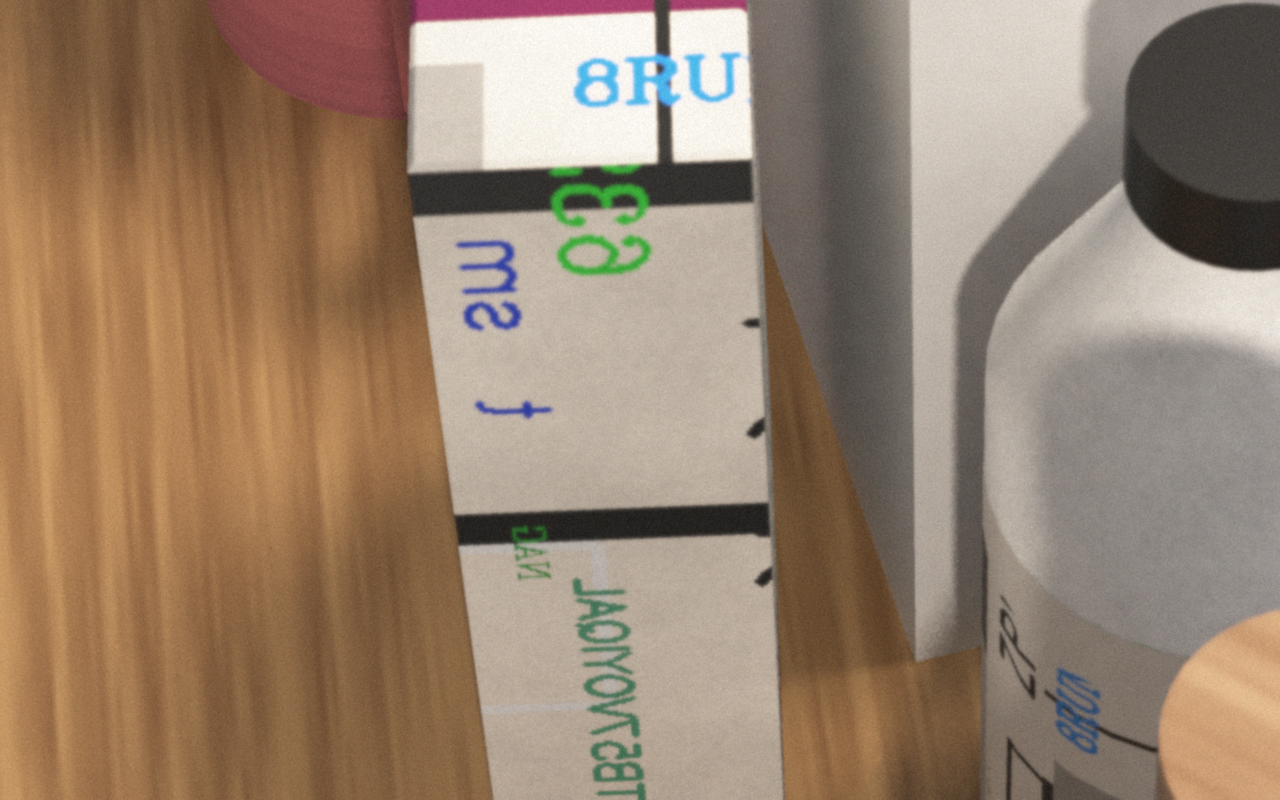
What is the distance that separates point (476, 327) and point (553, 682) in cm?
7.8

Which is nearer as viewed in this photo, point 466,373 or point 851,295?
point 466,373

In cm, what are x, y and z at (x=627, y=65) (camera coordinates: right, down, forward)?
(-0.1, -3.9, 57.9)

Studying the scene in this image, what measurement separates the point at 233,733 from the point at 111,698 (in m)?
0.020

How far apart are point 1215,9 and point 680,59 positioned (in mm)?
63

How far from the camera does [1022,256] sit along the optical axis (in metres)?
0.662

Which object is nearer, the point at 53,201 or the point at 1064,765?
the point at 1064,765

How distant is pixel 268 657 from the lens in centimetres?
74.0

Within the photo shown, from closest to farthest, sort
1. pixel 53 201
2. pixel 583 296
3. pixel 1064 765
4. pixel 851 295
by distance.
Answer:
pixel 583 296
pixel 1064 765
pixel 851 295
pixel 53 201

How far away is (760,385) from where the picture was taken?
1.986 feet

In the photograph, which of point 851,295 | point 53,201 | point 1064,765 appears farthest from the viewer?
point 53,201

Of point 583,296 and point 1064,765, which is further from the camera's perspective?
point 1064,765

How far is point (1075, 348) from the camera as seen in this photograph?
0.594 meters

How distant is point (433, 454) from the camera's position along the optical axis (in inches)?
29.97

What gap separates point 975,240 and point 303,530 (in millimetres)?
143

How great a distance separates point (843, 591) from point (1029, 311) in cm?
14.2

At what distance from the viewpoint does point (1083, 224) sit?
60.2cm

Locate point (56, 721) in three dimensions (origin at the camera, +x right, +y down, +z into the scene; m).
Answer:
(-0.087, 0.048, 0.735)

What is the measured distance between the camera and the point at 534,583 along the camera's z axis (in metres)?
0.639

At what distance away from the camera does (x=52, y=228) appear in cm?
79.2

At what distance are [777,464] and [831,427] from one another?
11 mm

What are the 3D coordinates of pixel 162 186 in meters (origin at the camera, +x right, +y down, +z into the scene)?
(-0.077, -0.034, 0.796)

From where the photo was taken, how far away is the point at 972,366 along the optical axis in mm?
679
